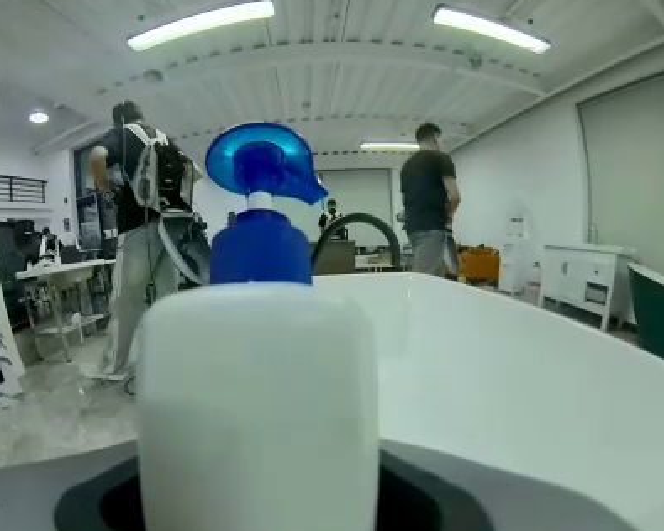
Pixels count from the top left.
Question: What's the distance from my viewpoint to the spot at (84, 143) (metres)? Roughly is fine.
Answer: About 5.63 metres.

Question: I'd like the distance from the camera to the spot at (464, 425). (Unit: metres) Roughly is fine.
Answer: About 0.81 metres.

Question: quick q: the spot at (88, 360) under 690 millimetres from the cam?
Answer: No.

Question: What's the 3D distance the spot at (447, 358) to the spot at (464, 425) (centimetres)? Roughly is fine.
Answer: About 29 centimetres.

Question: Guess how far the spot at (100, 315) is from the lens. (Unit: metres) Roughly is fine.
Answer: About 1.80 metres.

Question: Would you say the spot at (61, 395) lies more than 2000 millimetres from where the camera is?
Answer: No.

